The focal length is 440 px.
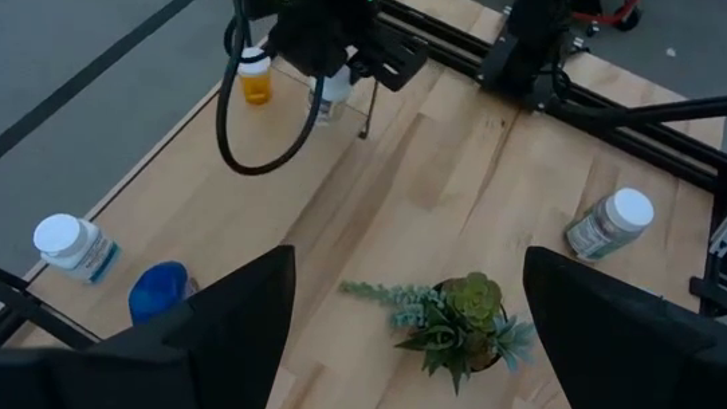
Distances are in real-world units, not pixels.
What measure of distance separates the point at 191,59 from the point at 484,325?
165.2 centimetres

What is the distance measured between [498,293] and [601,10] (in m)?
2.222

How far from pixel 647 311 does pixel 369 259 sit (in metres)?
0.501

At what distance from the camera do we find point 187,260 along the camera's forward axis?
0.495 m

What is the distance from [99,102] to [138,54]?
26.2 centimetres

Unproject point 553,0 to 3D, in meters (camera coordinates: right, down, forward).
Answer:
(0.245, -0.263, 0.543)

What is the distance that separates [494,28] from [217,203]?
1.932ft

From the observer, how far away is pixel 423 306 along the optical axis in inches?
18.67

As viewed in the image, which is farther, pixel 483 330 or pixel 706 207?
pixel 706 207

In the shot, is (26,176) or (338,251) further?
(26,176)

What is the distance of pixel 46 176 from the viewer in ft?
4.694

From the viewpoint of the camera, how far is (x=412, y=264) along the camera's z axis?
1.863 ft

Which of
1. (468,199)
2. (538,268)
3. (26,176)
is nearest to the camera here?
(538,268)

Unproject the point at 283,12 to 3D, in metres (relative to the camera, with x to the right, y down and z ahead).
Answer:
(-0.065, -0.156, 0.351)

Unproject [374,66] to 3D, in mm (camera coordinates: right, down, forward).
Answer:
(11, -134, 418)

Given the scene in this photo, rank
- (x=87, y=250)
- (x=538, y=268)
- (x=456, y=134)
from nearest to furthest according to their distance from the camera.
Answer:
1. (x=538, y=268)
2. (x=87, y=250)
3. (x=456, y=134)

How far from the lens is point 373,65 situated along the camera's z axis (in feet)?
1.383

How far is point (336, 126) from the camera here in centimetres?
60.0

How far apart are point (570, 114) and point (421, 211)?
31.6 cm

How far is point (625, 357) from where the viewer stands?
0.230 feet

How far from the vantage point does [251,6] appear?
0.316 m

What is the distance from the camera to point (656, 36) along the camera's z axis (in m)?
2.080

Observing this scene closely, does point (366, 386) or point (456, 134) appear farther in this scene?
point (456, 134)
